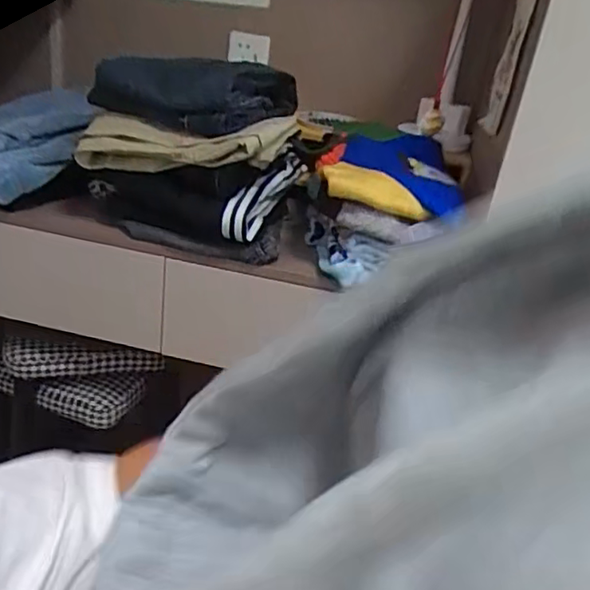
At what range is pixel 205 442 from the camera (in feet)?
0.82

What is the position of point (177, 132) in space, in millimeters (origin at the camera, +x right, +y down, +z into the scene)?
(-172, -238, 897)

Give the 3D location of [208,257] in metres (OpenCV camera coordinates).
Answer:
(-0.133, -0.058, 0.943)

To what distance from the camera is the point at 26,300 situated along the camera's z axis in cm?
100.7

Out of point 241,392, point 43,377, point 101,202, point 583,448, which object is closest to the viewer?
point 583,448

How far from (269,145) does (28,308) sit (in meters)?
0.49

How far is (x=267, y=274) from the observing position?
943mm

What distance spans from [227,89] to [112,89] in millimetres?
178

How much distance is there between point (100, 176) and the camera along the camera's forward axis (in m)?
0.94

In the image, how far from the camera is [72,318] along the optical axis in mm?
1006

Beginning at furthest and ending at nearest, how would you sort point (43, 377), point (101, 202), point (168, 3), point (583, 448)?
point (168, 3) > point (43, 377) > point (101, 202) > point (583, 448)

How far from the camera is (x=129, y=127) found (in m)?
0.91

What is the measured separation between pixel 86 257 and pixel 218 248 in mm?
217

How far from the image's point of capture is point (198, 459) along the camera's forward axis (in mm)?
254

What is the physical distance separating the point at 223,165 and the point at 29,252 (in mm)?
364

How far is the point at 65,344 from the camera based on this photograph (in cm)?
114.6

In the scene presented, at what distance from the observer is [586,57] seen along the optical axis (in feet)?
2.51

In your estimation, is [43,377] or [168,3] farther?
[168,3]

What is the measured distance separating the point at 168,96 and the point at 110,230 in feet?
0.76

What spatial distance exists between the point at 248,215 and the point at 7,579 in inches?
27.04

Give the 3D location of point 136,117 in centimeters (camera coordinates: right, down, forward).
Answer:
(-23.8, -26.7, 92.1)

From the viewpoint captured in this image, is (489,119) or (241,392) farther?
(489,119)

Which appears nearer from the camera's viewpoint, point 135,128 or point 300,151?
point 135,128
